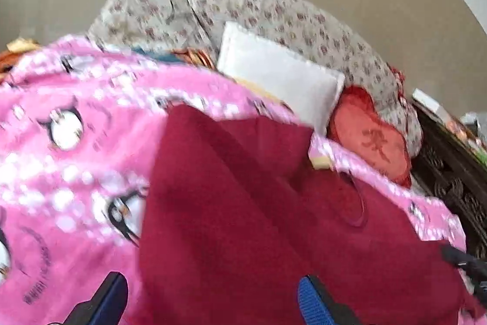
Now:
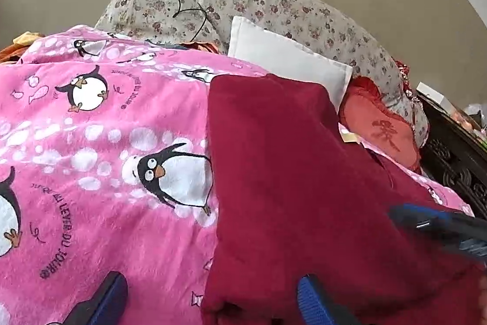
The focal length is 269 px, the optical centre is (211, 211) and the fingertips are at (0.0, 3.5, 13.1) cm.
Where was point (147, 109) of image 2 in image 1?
[116, 149]
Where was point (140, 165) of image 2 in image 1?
[108, 205]
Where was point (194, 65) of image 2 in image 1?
[170, 90]
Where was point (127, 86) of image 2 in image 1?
[100, 124]
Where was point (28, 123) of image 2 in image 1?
[15, 158]
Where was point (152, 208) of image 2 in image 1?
[117, 245]
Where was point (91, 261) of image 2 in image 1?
[66, 290]
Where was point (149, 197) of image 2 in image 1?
[115, 235]
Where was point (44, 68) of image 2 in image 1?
[28, 98]
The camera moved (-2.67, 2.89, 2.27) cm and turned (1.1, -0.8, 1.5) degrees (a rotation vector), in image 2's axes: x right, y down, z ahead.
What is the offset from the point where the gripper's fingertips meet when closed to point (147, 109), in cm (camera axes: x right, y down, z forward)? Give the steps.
Match in image 1: (116, 149)
Lens distortion: small
Without the rotation = (116, 149) rotated by (-1.1, 0.8, -1.5) degrees = (119, 157)
Shift in y = 157 − 109 = 48 px
Pixels from centre = 157 − 211 = -54 px
Depth = (focal length × move down − pixels from centre × move ahead) / shift = (269 × 2.89 − (-54) × 2.27) / 48 = (777.41 − (-122.58)) / 48 = 899.99 / 48 = 18.7 cm
Right of the camera ≈ -4.8 cm
Down from the camera ≈ -7.6 cm
Offset = (right, down, depth) − fingertips = (-4.8, -7.6, 18.7) − (0.0, 3.5, 13.1) = (-4.8, -11.1, 5.6) cm
Would closing now pinch that exact spot? no
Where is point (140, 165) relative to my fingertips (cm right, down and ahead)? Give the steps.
Match in image 1: (108, 205)
Lens distortion: small
Without the rotation = (108, 205) rotated by (-1.1, 0.8, -1.5) degrees = (112, 213)
Shift in y = 213 − 165 = 48 px
Pixels from centre = 213 − 211 = 2 px
Depth = (focal length × move down − pixels from centre × move ahead) / shift = (269 × 2.89 − 2 × 2.27) / 48 = (777.41 − 4.54) / 48 = 772.87 / 48 = 16.1 cm
Right of the camera ≈ -4.4 cm
Down from the camera ≈ -2.8 cm
Offset = (right, down, depth) − fingertips = (-4.4, -2.8, 16.1) − (0.0, 3.5, 13.1) = (-4.4, -6.3, 3.0) cm
Would closing now pinch that exact spot? no
